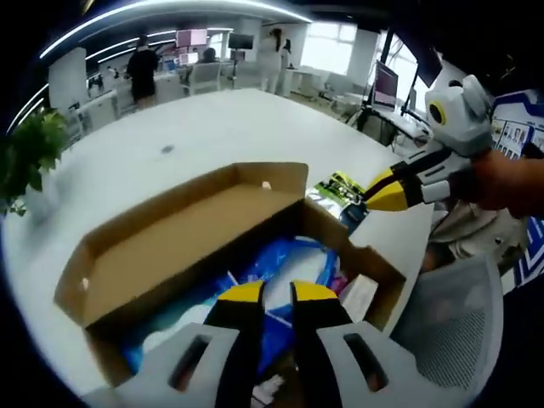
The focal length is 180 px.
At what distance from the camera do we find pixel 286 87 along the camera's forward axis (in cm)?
348.0

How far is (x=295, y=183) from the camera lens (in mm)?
227

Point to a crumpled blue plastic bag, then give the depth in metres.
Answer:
(293, 259), 0.194 metres

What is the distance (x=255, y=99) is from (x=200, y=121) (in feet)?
1.317

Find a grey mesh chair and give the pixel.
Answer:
(450, 323)

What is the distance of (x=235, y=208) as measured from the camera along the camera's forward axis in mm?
221

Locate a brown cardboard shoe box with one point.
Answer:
(161, 246)

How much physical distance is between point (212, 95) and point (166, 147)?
605 mm

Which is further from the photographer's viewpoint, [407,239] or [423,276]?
[407,239]

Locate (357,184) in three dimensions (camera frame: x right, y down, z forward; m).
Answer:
(0.183, -0.042, 0.389)

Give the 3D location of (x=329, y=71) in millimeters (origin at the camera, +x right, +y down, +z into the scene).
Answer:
(1364, -3528, 3746)

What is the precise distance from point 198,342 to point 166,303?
127 mm

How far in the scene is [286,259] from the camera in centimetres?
19.3

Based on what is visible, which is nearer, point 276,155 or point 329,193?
point 329,193

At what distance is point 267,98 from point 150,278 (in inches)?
38.29

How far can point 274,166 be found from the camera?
25.0 centimetres

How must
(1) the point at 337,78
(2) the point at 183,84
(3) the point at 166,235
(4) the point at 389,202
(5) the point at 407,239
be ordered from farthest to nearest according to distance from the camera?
(1) the point at 337,78
(2) the point at 183,84
(5) the point at 407,239
(3) the point at 166,235
(4) the point at 389,202

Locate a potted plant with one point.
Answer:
(30, 157)

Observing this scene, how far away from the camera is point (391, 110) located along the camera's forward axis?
0.778 m

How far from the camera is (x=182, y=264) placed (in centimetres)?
13.3

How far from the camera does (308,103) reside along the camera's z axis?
3.698 m
